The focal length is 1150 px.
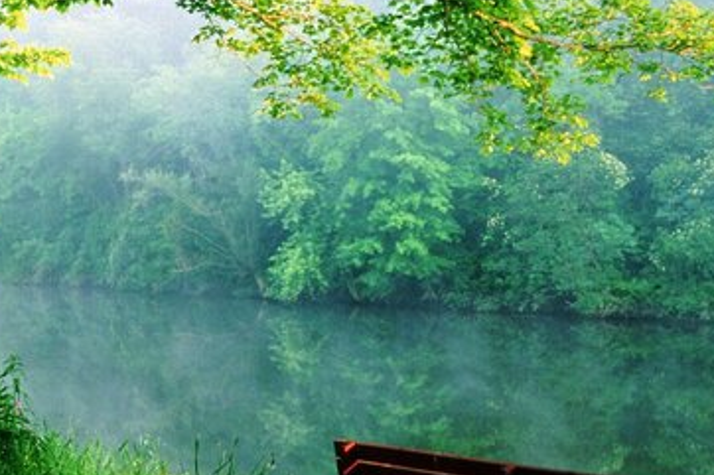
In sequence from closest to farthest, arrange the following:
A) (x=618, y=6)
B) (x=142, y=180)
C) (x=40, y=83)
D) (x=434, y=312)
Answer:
(x=618, y=6) → (x=434, y=312) → (x=142, y=180) → (x=40, y=83)

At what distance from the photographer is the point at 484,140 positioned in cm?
874

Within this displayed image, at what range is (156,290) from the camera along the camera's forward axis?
53.2 meters

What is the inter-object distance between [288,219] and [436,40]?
36.2m

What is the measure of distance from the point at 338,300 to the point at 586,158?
11711mm

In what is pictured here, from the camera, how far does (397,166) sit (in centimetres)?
4337

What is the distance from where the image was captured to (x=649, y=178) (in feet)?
129

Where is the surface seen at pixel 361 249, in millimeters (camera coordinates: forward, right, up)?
(41479, 172, -429)

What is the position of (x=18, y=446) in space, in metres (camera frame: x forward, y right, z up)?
(6.48, -1.94, -1.20)

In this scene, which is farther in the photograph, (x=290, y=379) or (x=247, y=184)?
(x=247, y=184)

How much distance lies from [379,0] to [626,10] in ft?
155

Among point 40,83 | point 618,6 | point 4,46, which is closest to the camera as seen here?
point 618,6

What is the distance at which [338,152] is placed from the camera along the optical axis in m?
43.0

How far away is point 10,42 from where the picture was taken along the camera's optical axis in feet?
35.9

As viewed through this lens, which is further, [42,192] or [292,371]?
[42,192]

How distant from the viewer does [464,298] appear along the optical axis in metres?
41.1

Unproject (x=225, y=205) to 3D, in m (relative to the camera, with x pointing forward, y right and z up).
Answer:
(48.62, -5.59, 1.34)

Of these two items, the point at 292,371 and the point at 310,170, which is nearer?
the point at 292,371

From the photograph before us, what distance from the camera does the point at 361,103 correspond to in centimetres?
4370

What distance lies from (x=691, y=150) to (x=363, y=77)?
3317 centimetres

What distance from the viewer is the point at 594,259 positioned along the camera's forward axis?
1471 inches

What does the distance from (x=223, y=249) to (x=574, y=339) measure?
20.7 meters

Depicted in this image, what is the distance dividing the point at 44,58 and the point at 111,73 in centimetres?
5096
